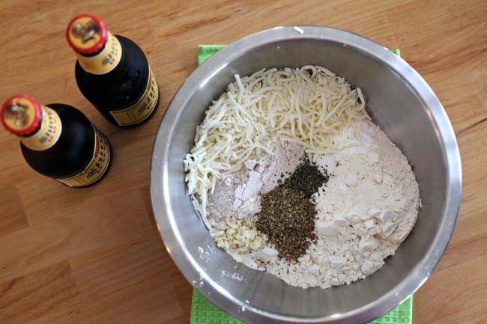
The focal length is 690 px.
[INFO] camera depth of the shredded cheese near 270,119: 23 inches
[INFO] measured distance the beer bottle near 112,72 to the pile of white flour near 341,208: 8 inches
[INFO] depth difference (the pile of white flour near 341,208 farther than the gold bottle cap near 86,34): 4 inches
[INFO] depth to the beer bottle near 112,72: 20 inches
[INFO] the dried herb near 288,221 camera depth: 23 inches
[INFO] camera range to the spot at pixel 252,229: 23 inches
